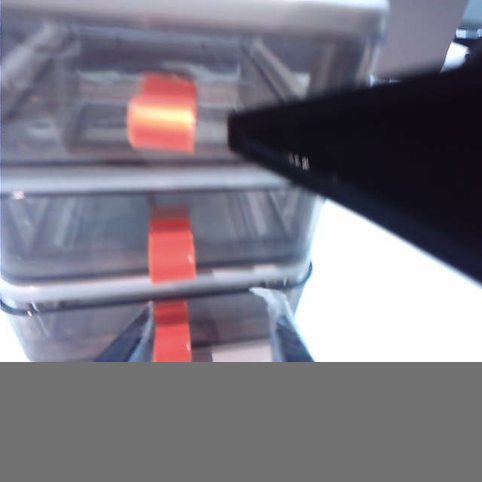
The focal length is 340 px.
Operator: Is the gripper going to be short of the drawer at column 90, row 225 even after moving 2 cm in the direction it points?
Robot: yes
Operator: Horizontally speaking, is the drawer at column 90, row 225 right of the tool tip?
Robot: no
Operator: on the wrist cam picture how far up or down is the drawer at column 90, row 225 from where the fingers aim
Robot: Should be 0.4 cm up.
